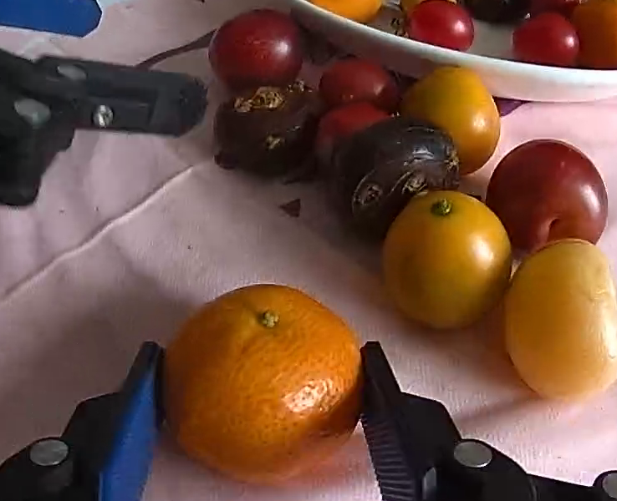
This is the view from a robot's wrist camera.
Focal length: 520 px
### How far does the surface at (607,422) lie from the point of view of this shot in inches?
5.0

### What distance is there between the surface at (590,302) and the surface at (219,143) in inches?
5.3

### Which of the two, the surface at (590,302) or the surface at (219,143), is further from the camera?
surface at (219,143)

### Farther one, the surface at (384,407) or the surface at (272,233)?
surface at (272,233)

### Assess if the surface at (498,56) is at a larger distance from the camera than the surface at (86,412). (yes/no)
Yes

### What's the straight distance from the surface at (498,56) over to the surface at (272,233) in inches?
5.9

